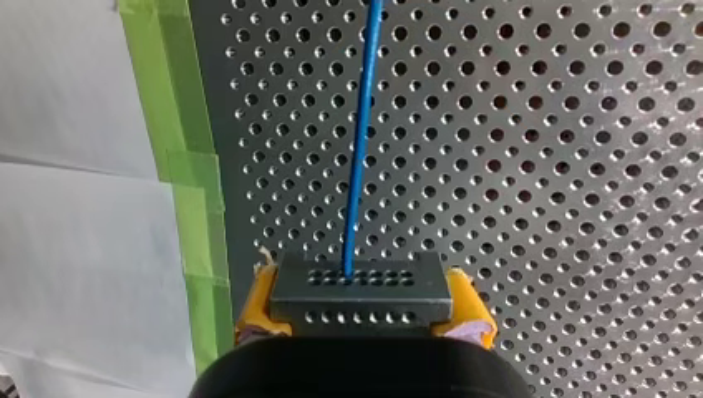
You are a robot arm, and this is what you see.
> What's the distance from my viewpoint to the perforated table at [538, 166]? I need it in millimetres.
312
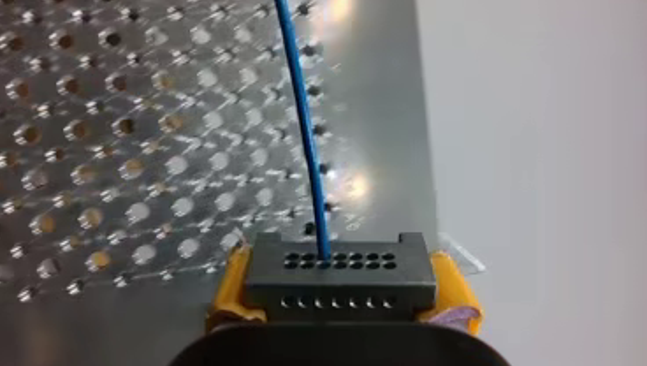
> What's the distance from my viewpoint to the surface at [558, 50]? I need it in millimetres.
304
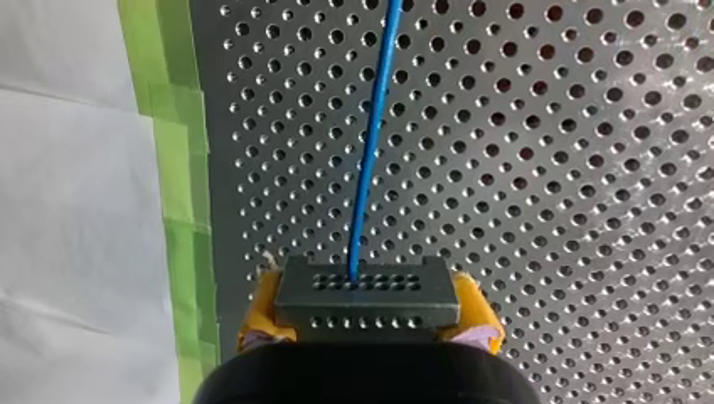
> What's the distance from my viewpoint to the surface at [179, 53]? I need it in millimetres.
331
